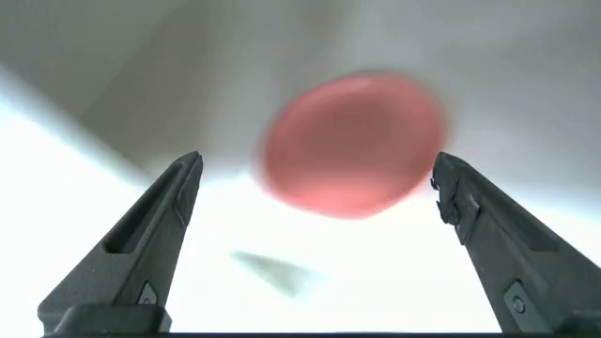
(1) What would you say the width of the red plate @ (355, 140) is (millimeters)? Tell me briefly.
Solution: For the red plate @ (355, 140), the width is 166 mm.
